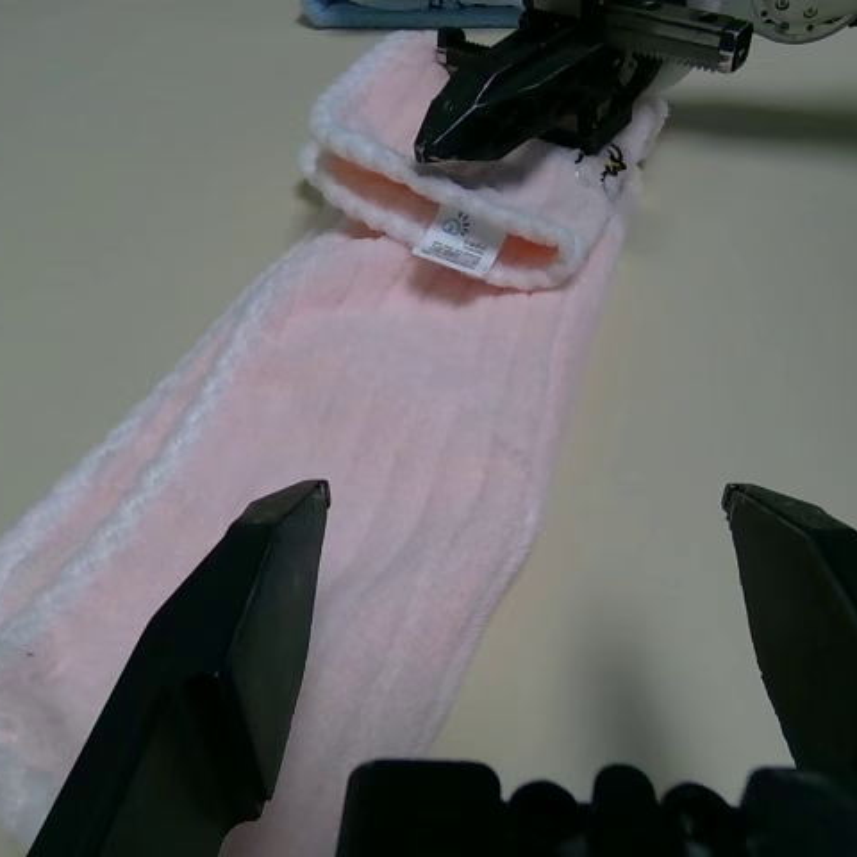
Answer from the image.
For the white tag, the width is 27 millimeters.
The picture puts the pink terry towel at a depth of 223 millimeters.
